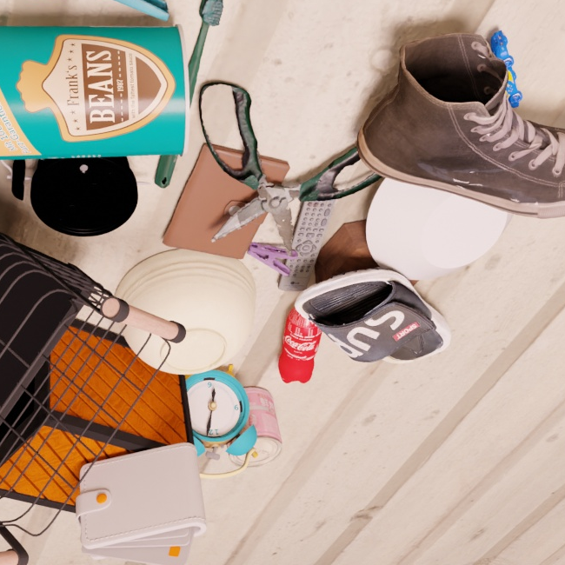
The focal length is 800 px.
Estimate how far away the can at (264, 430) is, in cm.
96.8
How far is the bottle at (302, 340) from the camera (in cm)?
89.2
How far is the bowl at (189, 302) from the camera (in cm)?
81.8
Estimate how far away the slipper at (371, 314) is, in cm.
85.8
